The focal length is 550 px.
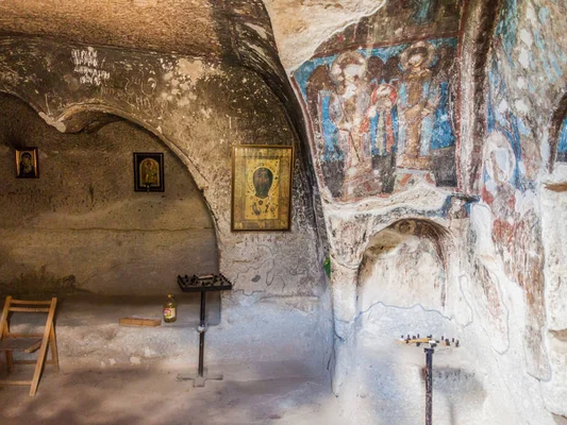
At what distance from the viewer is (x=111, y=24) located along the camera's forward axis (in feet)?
13.1

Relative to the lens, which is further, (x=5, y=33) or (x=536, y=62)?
(x=5, y=33)

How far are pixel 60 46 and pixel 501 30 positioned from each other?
11.1ft

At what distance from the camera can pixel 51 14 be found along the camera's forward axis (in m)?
3.82

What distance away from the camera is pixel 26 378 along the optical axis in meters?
4.78

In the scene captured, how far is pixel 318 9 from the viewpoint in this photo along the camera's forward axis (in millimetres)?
3402

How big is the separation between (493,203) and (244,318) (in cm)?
250

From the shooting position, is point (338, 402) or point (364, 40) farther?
point (338, 402)

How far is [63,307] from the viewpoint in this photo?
5510 mm

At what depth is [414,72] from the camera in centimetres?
370

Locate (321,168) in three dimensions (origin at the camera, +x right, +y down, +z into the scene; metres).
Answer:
(0.28, -0.32, 4.04)

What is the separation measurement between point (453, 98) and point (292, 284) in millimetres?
2331

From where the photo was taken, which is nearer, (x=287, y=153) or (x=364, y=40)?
(x=364, y=40)

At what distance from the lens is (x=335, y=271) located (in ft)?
14.0

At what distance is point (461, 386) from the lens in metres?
4.07

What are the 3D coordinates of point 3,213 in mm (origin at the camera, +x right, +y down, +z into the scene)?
(-3014, 6, 5852)

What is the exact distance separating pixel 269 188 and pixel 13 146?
289 centimetres

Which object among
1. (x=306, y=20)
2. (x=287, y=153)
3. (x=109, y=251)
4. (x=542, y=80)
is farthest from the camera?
(x=109, y=251)

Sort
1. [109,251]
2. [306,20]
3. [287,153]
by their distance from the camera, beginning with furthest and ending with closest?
[109,251] → [287,153] → [306,20]

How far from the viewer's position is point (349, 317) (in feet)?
14.1

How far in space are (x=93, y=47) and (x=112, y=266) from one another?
250 centimetres

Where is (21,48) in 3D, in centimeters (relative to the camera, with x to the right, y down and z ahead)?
(-215, -135, 446)

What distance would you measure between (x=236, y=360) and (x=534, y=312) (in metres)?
2.75
